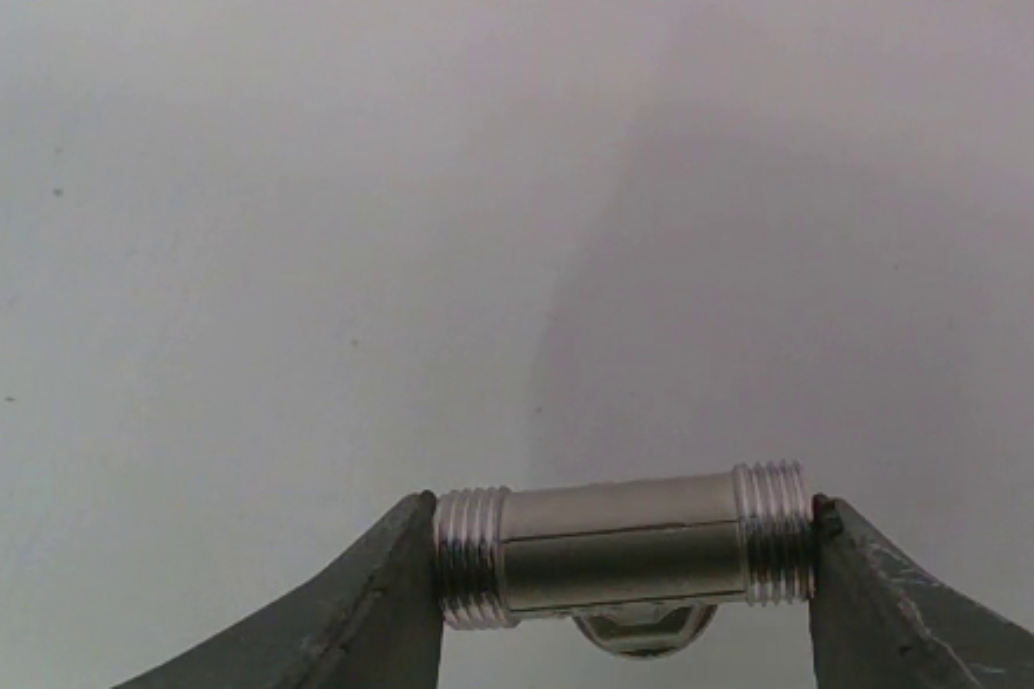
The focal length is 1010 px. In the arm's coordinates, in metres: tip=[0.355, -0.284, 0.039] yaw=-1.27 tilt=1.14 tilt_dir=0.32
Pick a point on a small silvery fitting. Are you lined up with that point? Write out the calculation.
Small silvery fitting: at (617, 554)
Spot straight below the gripper: (629, 524)
Error right in the image: about -0.001 m
Error up in the image: about -0.006 m
Image right, in the arm's axes = (cos(yaw), sin(yaw)) = (cos(-1.27), sin(-1.27)) = (0.296, -0.955)
Image up, in the arm's axes = (-sin(yaw), cos(yaw)) = (0.955, 0.296)
Move = error right * image right + error up * image up = -0.001 * (0.296, -0.955) + (-0.006) * (0.955, 0.296) = (-0.006, -0.001) m
Target = tip + move = (0.355, -0.284) + (-0.006, -0.001) = (0.349, -0.285) m
Distance to move = sqrt((-0.006)^2 + (-0.001)^2) = 0.006 m
Lined up (within 0.02 m)? 0.006 < 0.02, so yes
